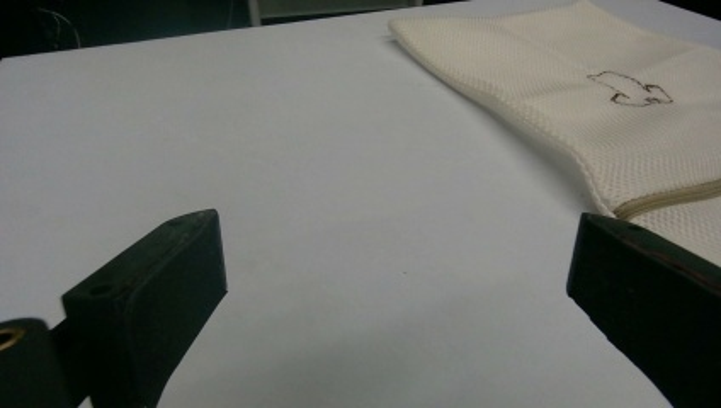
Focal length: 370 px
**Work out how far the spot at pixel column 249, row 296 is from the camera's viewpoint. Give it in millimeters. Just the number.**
175

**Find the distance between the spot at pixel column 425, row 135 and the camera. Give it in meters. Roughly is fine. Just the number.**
0.27

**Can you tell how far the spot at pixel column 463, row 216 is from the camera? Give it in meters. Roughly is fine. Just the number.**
0.22

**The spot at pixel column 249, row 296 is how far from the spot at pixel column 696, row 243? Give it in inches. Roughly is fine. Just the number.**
10

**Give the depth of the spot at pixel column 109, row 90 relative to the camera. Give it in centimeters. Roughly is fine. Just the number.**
29

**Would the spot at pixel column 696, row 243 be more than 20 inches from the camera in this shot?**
nope

